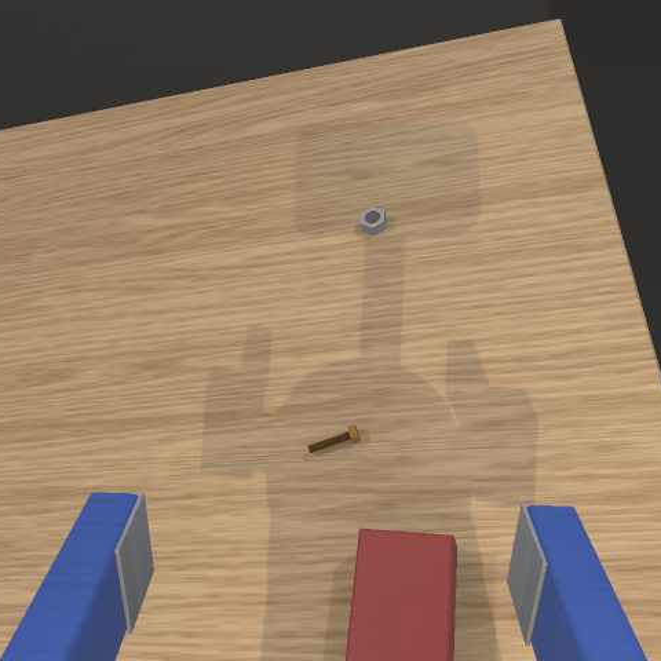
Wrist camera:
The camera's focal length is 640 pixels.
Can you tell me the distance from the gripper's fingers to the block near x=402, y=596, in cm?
22.0

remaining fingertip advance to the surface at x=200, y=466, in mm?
249

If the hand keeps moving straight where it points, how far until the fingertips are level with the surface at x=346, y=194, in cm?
42.7

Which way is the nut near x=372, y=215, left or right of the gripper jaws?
right

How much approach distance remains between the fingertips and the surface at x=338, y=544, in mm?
190

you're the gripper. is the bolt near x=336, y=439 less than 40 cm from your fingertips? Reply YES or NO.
YES.

